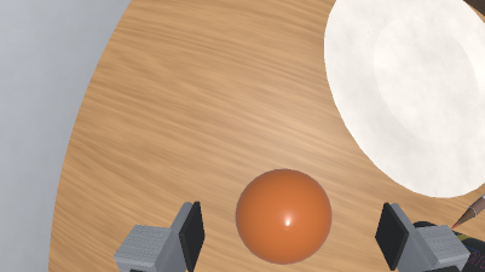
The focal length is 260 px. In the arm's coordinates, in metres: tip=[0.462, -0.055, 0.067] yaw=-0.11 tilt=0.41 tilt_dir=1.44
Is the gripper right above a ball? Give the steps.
Ball: pixel (283, 216)
Going straight down, the gripper lands at: (289, 212)
Gap right in the image: about -0.004 m
Gap up in the image: about -0.002 m
Image right, in the arm's axes = (cos(yaw), sin(yaw)) = (cos(-0.11), sin(-0.11)) = (0.994, -0.110)
Image up, in the arm's axes = (-sin(yaw), cos(yaw)) = (0.110, 0.994)
Move = gap right * image right + gap up * image up = -0.004 * (0.994, -0.110) + (-0.002) * (0.110, 0.994) = (-0.004, -0.002) m
Target = tip + move = (0.462, -0.055) + (-0.004, -0.002) = (0.458, -0.057) m
Length of the move = sqrt((-0.004)^2 + (-0.002)^2) = 0.004 m
Lined up (within 0.02 m)? 0.004 < 0.02, so yes
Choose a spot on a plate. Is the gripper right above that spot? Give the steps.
Plate: pixel (419, 82)
Going straight down, the gripper lands at: (289, 212)
Gap right in the image: about 0.128 m
Gap up in the image: about 0.106 m
Image right, in the arm's axes = (cos(yaw), sin(yaw)) = (cos(-0.11), sin(-0.11)) = (0.994, -0.110)
Image up, in the arm's axes = (-sin(yaw), cos(yaw)) = (0.110, 0.994)
Move = gap right * image right + gap up * image up = 0.128 * (0.994, -0.110) + 0.106 * (0.110, 0.994) = (0.139, 0.091) m
Target = tip + move = (0.462, -0.055) + (0.139, 0.091) = (0.601, 0.036) m
Length of the move = sqrt(0.139^2 + 0.091^2) = 0.166 m
Lined up (within 0.02 m)? 0.166 >= 0.02, so no
